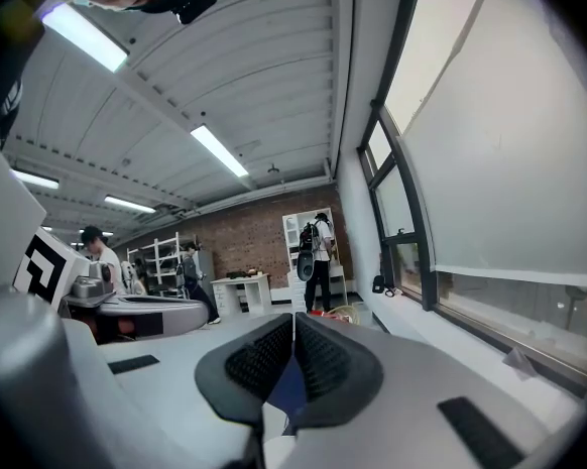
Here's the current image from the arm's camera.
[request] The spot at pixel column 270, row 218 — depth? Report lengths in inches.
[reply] 149.5in
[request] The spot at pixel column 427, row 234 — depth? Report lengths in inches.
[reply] 45.2in
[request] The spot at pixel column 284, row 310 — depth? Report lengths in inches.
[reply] 120.6in
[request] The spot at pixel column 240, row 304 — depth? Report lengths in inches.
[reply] 139.2in
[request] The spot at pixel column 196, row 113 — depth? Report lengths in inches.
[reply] 58.8in
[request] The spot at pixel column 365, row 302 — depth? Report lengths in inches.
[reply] 96.1in
